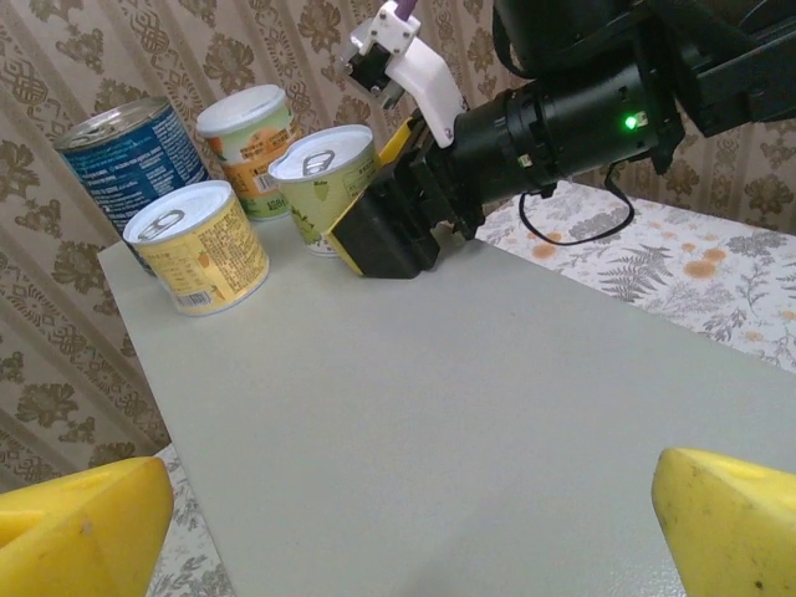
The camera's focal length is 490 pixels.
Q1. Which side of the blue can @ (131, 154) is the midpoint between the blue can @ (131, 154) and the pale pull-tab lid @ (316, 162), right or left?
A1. Right.

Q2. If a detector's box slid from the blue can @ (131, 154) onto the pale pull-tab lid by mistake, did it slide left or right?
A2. Right.

